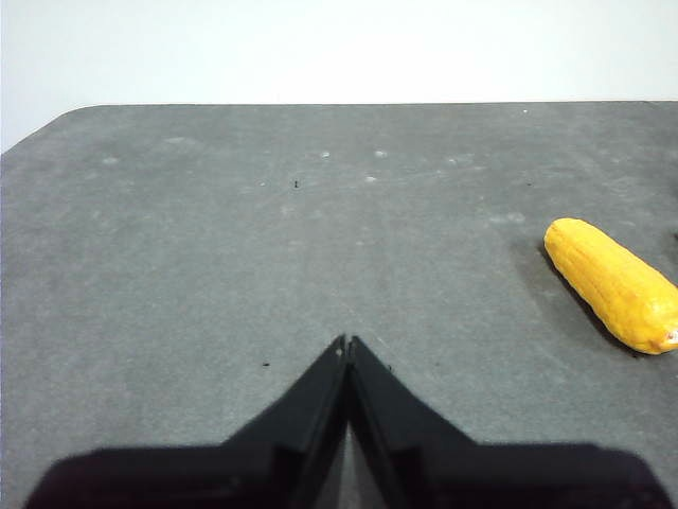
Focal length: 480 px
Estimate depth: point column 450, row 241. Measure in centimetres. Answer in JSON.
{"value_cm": 39.3}
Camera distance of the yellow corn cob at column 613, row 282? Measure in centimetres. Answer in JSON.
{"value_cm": 29.3}
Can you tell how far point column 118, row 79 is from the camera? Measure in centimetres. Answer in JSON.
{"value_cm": 67.4}
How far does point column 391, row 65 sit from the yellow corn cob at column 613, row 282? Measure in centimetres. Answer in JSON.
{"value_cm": 48.6}
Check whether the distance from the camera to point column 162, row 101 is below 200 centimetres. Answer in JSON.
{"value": true}
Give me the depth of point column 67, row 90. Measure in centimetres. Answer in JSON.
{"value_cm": 68.1}
